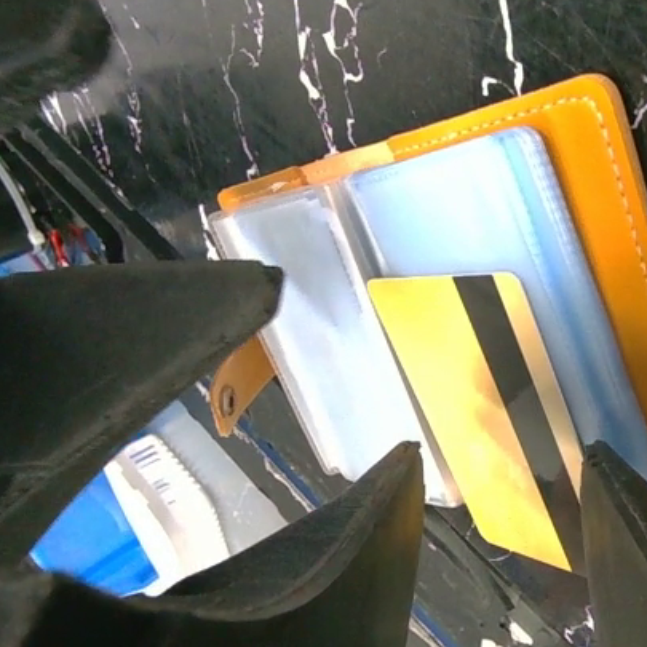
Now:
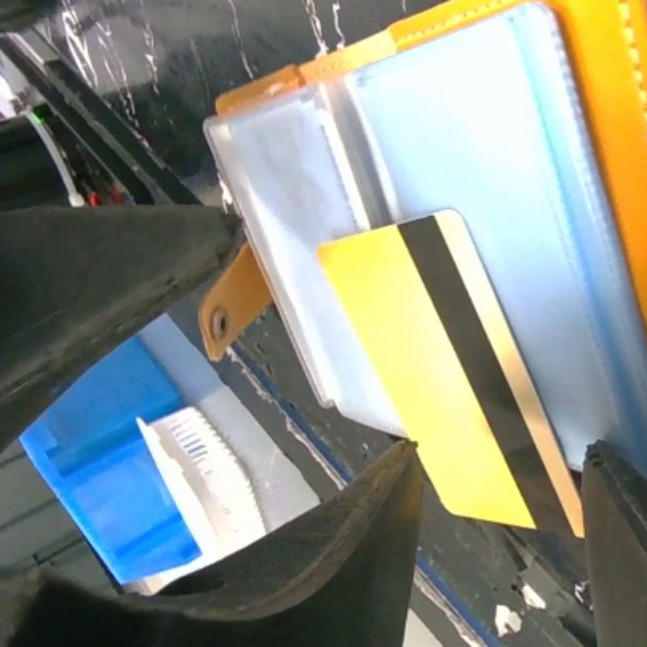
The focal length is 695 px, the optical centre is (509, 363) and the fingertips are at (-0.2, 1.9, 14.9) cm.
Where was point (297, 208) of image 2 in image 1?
[303, 287]
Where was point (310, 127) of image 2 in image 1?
[315, 221]
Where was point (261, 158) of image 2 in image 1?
[265, 245]
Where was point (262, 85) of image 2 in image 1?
[265, 182]
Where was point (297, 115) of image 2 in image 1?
[303, 211]
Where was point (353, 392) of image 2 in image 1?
[355, 456]
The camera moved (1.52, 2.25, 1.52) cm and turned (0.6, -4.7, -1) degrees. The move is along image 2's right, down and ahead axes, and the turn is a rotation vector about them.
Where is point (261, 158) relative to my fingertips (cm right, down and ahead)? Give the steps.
Same point in image 1: (265, 245)
Lens distortion: small
With the camera's turn undone = (265, 245) rotated by (-0.6, 4.7, 1) degrees = (330, 252)
Shift in y = 252 - 158 = 94 px
Pixels from centre = 252 - 363 = -111 px
Depth = (focal length * move down - pixels from centre * move ahead) / shift = (695 * 2.25 - (-111) * 1.52) / 94 = (1563.75 - (-168.72)) / 94 = 1732.47 / 94 = 18.4 cm
Right of the camera = (x - centre x) * depth / focal length = (261 - 509) * 18.4 / 695 = -6.6 cm
Down from the camera = (y - centre y) * depth / focal length = (158 - 363) * 18.4 / 695 = -5.4 cm
Offset = (right, down, depth) - fingertips = (-6.6, -5.4, 18.4) - (-0.2, 1.9, 14.9) = (-6.4, -7.3, 3.5) cm
Between the fingers? no
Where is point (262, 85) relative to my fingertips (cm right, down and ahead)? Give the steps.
Same point in image 1: (265, 182)
Lens distortion: small
With the camera's turn undone = (265, 182) rotated by (-0.6, 4.7, 1) degrees = (331, 190)
Shift in y = 190 - 85 = 105 px
Pixels from centre = 190 - 363 = -173 px
Depth = (focal length * move down - pixels from centre * move ahead) / shift = (695 * 2.25 - (-173) * 1.52) / 105 = (1563.75 - (-262.96)) / 105 = 1826.71 / 105 = 17.4 cm
Right of the camera = (x - centre x) * depth / focal length = (262 - 509) * 17.4 / 695 = -6.2 cm
Down from the camera = (y - centre y) * depth / focal length = (85 - 363) * 17.4 / 695 = -7.0 cm
Offset = (right, down, depth) - fingertips = (-6.2, -7.0, 17.4) - (-0.2, 1.9, 14.9) = (-6.0, -8.9, 2.5) cm
Between the fingers? no
